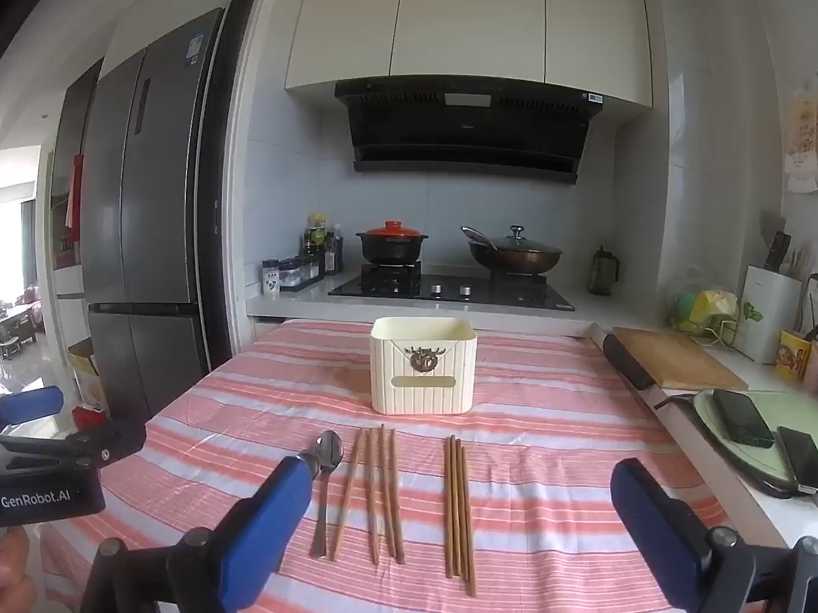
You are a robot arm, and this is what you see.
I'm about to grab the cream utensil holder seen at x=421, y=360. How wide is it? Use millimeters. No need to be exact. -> 158
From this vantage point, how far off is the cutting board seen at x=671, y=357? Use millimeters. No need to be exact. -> 666
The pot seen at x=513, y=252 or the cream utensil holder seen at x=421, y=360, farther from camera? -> pot
